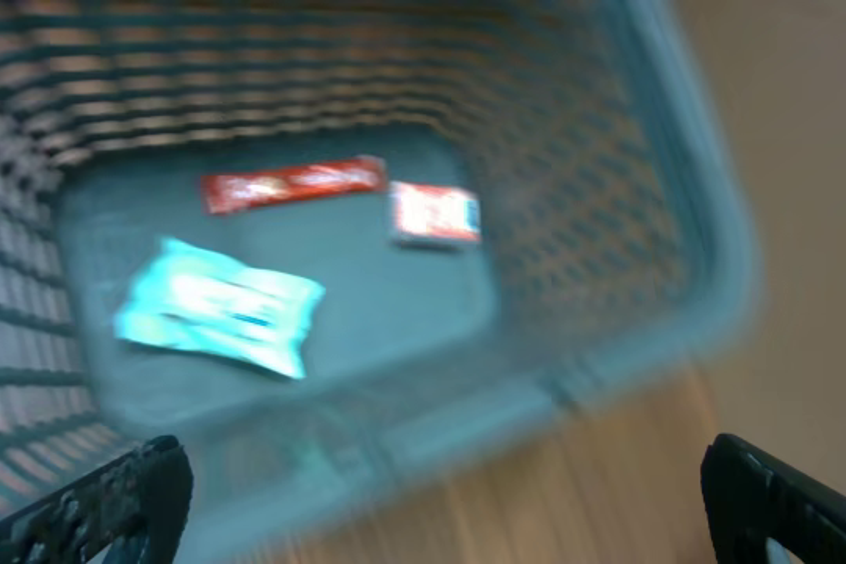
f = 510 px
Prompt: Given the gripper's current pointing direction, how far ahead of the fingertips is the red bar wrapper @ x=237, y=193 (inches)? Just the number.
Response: 14.0

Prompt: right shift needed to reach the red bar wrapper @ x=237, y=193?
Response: Nope

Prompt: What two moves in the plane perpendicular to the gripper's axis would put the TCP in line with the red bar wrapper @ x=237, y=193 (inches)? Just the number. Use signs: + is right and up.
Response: (-7.3, -2.0)

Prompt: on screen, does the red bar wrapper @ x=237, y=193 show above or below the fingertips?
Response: Above

